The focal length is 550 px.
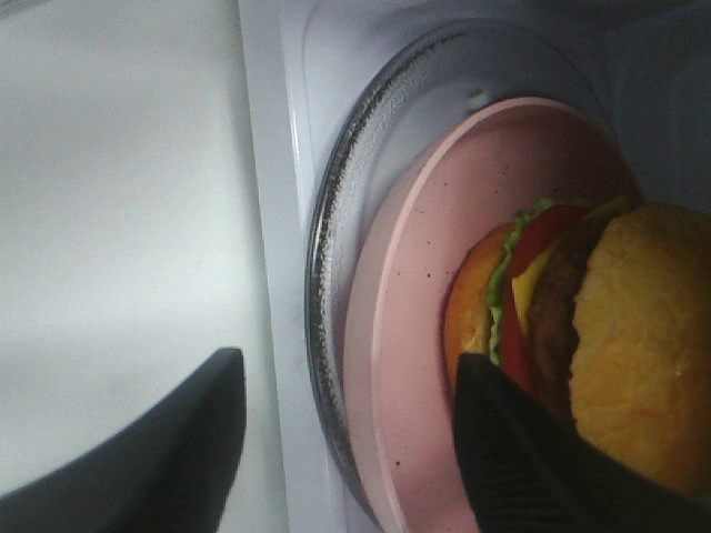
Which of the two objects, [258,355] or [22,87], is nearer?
[22,87]

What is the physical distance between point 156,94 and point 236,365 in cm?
14.5

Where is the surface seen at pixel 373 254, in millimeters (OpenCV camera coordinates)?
(6, 3, 178)

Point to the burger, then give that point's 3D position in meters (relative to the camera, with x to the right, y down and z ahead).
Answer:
(632, 333), at (0.077, 0.024, 0.156)

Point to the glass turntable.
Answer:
(333, 223)

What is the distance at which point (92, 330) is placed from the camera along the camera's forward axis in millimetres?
196

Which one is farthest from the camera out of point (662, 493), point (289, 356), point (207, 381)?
point (289, 356)

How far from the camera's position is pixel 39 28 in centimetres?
18.9

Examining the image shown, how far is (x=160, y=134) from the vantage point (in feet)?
0.699

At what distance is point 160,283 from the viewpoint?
21.1 cm

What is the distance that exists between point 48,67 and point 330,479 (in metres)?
0.171

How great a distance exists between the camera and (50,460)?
0.187m

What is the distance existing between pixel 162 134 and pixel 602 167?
0.639 feet

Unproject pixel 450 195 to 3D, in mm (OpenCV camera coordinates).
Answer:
(37, -20, 217)

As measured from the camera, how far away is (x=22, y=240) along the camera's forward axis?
0.183m

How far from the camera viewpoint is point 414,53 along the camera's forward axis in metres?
0.224

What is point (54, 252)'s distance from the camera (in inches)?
7.44

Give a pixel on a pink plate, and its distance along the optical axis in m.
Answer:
(433, 255), 0.210 m

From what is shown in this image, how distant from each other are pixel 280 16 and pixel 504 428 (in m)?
0.157

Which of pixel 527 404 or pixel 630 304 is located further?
pixel 630 304
